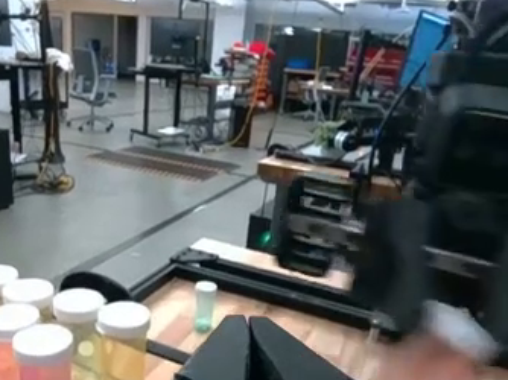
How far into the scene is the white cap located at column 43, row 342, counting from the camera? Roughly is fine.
about 23 centimetres
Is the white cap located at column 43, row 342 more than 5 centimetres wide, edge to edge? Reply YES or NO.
NO
